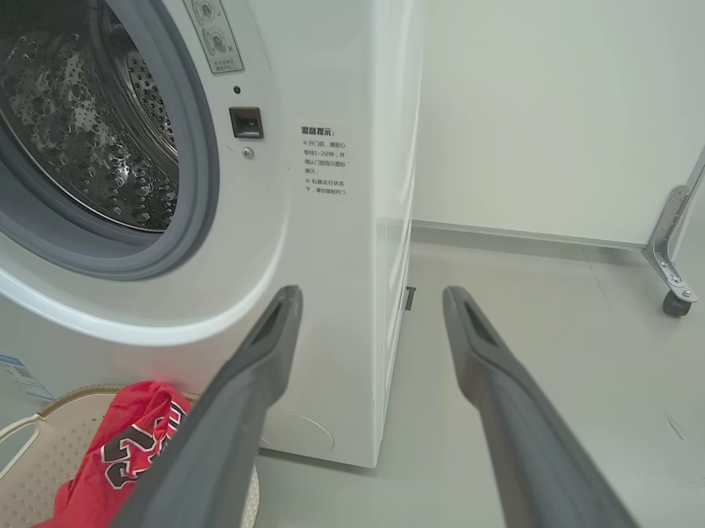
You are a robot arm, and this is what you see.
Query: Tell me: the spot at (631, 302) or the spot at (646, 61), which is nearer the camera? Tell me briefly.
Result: Looks like the spot at (646, 61).
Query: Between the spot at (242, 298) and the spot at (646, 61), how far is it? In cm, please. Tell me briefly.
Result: It comes to 78.0 cm.
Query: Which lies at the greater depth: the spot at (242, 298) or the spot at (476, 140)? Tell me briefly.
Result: Probably the spot at (476, 140).
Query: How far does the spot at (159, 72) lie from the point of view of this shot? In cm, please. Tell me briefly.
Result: Approximately 23.3 cm.
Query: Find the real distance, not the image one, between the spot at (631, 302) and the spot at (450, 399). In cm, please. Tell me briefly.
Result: Approximately 50.9 cm.
